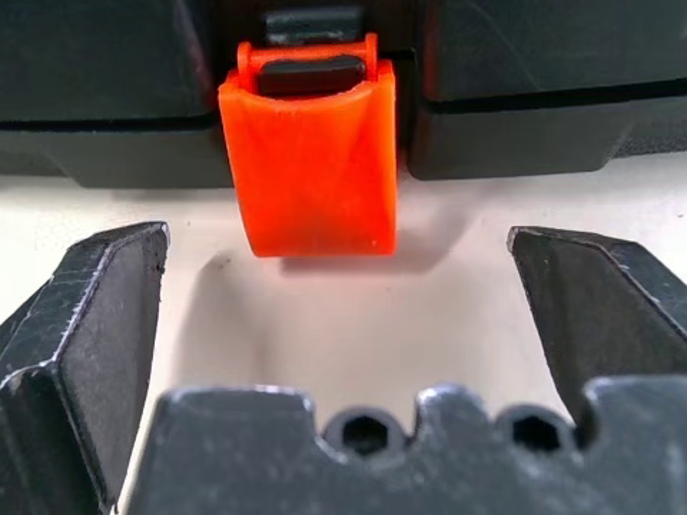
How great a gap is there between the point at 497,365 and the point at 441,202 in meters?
0.037

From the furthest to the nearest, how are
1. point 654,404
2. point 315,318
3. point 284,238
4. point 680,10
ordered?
point 315,318 → point 284,238 → point 680,10 → point 654,404

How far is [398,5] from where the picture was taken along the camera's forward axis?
0.082 metres

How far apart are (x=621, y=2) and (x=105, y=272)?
0.078m

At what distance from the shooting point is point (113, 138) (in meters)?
0.098

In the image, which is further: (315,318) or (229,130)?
(315,318)

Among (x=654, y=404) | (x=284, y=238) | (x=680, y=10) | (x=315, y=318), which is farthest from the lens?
(x=315, y=318)

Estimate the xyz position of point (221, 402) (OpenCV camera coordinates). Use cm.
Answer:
(-1.2, 1.4, 5.4)

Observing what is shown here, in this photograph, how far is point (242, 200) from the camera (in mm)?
93

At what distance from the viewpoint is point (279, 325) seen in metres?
0.119

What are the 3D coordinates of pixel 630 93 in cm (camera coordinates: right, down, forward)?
(4.7, -2.7, 9.3)

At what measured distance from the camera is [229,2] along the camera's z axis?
8.1 cm

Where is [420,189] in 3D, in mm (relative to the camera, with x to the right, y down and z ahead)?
(18, -16, 130)

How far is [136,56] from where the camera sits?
0.263 feet

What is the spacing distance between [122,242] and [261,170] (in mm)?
24

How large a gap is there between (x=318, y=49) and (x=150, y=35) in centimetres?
2.4

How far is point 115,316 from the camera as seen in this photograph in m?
0.074

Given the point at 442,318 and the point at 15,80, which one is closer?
the point at 15,80

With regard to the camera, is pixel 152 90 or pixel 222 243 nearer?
pixel 152 90

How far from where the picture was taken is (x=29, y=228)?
13.5 cm

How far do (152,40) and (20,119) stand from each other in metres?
0.034

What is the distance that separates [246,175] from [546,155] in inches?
2.34

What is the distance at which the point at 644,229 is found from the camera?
0.124m
